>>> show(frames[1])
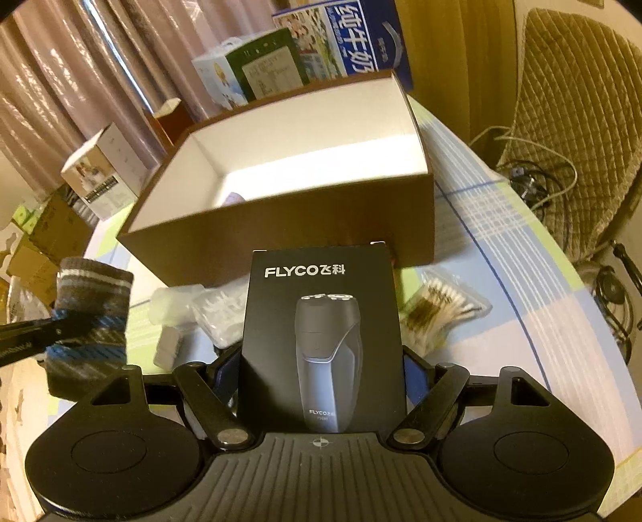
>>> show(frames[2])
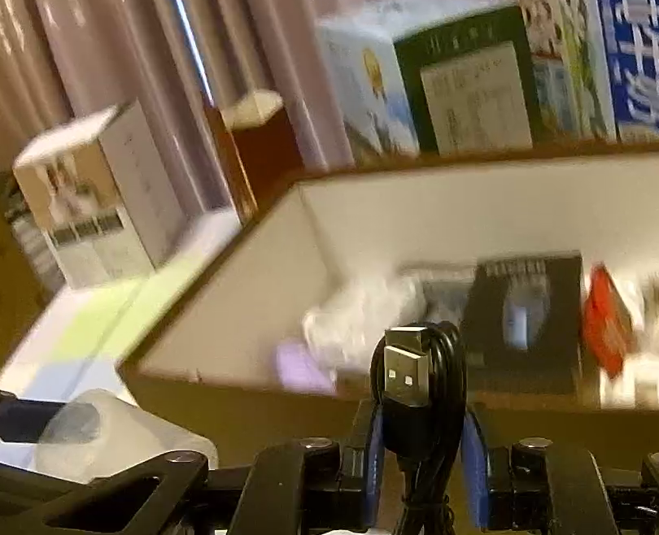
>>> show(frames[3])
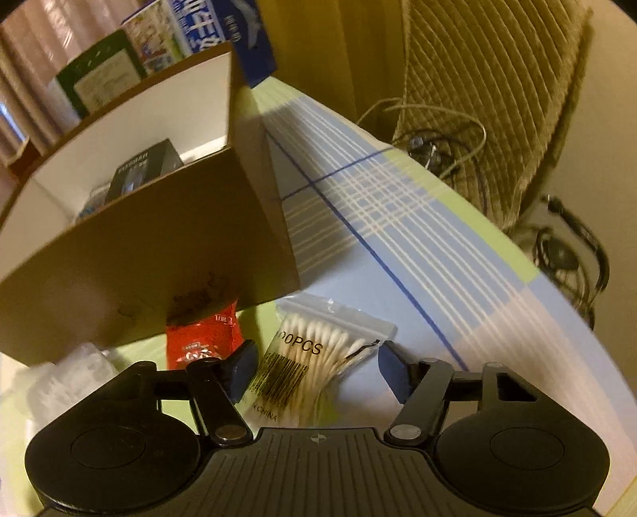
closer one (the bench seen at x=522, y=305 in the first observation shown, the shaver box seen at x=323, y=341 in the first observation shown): the shaver box
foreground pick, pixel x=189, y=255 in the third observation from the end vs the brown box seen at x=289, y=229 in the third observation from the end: the brown box seen at x=289, y=229 in the third observation from the end
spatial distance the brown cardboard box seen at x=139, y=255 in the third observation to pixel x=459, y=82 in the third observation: 688 millimetres
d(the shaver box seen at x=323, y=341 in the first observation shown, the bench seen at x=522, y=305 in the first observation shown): 215 millimetres
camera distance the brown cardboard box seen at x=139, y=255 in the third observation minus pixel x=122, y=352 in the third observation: -73 millimetres
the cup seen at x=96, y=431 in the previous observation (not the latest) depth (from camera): 226 millimetres
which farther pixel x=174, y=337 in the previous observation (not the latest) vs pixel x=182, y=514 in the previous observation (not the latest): pixel x=174, y=337 in the previous observation (not the latest)
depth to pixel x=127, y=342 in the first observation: 360 millimetres
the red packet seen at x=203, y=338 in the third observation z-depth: 168 millimetres
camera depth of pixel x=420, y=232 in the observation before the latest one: 488 millimetres
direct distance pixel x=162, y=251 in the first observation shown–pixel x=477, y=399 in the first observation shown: 328 millimetres
